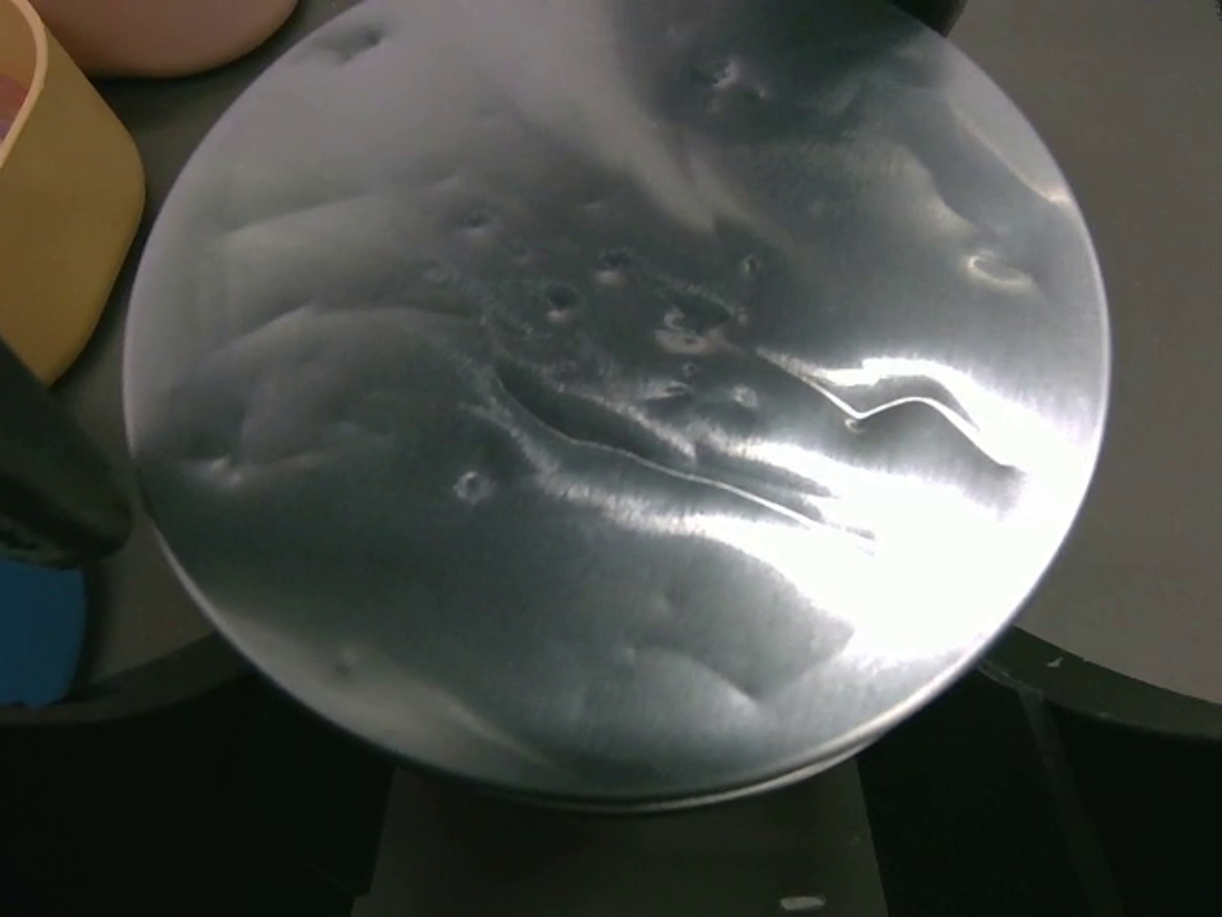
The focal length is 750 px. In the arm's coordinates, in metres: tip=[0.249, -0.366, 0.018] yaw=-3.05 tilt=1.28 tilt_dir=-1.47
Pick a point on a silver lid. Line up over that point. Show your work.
Silver lid: pixel (617, 371)
Going straight down, the gripper lands at: (625, 555)
Offset right in the image ≈ 0.005 m
Offset up in the image ≈ -0.010 m, after correcting for the viewing angle (in raw pixels, the point is above the landing spot)
Image right, in the arm's axes = (cos(yaw), sin(yaw)) = (cos(-3.05), sin(-3.05)) = (-0.996, -0.091)
Image up, in the arm's axes = (-sin(yaw), cos(yaw)) = (0.091, -0.996)
Move = offset right × image right + offset up × image up = 0.005 × (-0.996, -0.091) + (-0.010) × (0.091, -0.996) = (-0.006, 0.010) m
Target = tip + move = (0.249, -0.366) + (-0.006, 0.010) = (0.243, -0.356) m
Length of the move = √((-0.006)² + 0.010²) = 0.012 m
Lined up already (within 0.02 m)? 0.012 < 0.02, so yes
